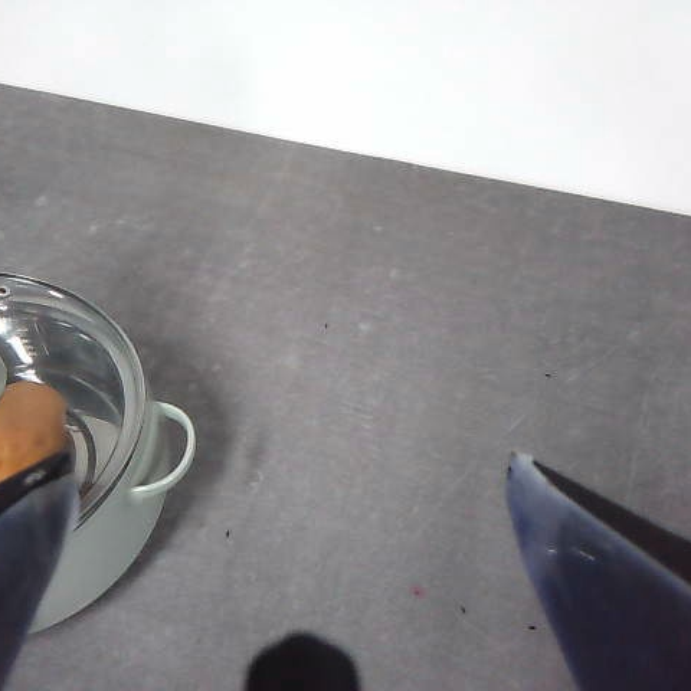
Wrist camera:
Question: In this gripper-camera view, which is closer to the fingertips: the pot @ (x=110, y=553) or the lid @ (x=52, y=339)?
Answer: pot

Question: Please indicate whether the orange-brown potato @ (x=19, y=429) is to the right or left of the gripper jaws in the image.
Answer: left

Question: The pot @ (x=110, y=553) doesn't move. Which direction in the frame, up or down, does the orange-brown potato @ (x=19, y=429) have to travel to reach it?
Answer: down

